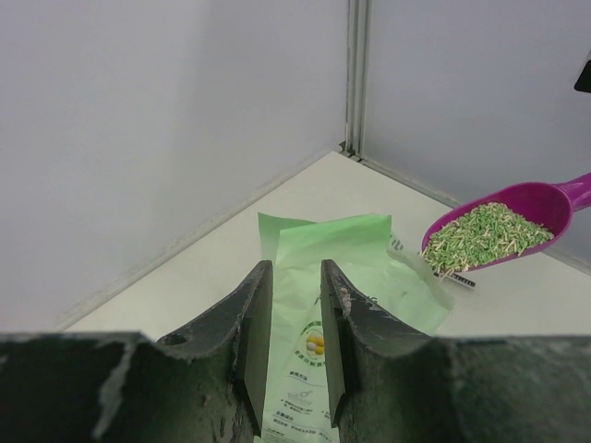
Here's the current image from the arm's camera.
**Question:** From the camera's view, if a tape measure were pulled out from the scoop handle near (575, 191) to reach the gripper, which way would it extend, left or right?
A: left
B: right
**Answer:** A

**Question:** In a horizontally flipped, selfie-style version of this photo, is the scoop handle near (575, 191) on the left or right?
A: left
B: right
**Answer:** A

